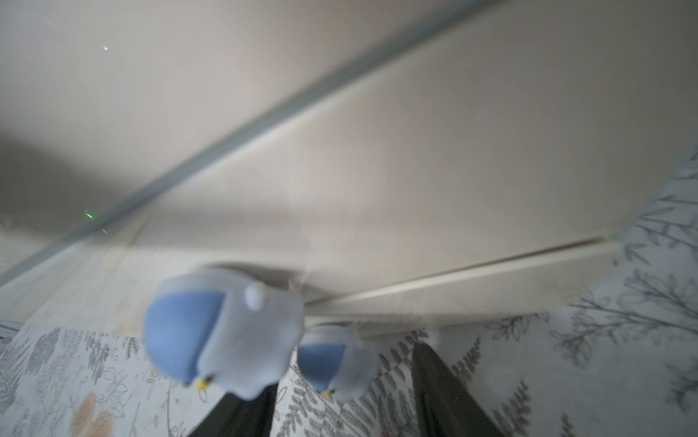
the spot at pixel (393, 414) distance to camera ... 10.2 cm
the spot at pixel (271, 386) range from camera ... 8.7 cm
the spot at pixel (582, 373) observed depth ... 8.3 cm
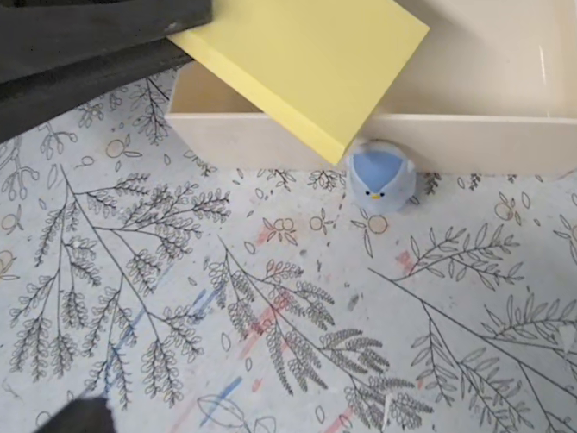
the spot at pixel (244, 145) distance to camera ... 25.4 cm
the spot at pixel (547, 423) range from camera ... 22.2 cm
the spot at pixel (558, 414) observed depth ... 22.2 cm
